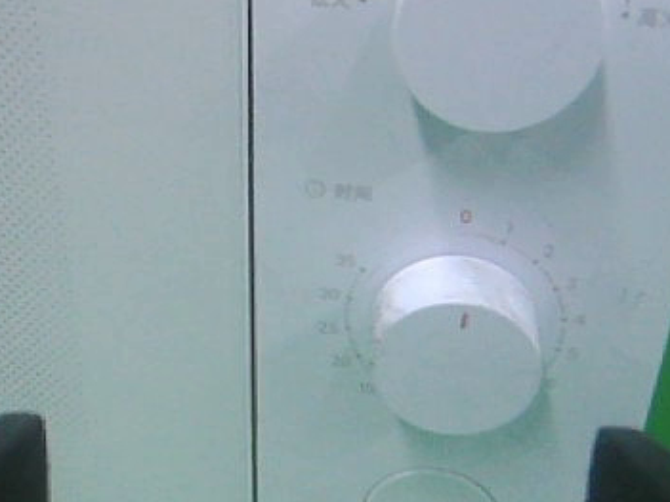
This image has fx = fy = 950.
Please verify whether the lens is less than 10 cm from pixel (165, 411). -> no
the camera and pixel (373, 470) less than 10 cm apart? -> no
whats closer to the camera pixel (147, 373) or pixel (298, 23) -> pixel (298, 23)
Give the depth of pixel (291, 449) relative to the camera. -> 24.2 cm
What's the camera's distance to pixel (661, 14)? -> 17.5 cm
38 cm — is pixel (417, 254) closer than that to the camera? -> yes
